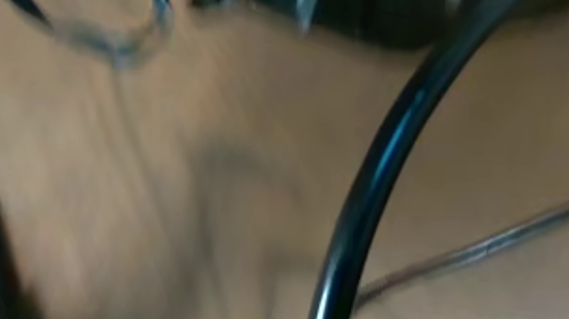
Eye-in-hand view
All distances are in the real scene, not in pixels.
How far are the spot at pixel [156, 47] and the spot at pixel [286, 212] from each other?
Roughly 192mm.
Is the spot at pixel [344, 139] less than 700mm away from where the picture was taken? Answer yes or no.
Yes
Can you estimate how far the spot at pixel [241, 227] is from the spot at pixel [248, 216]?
That's roughly 7mm.
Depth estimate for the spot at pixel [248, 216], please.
Estimated at 331mm.
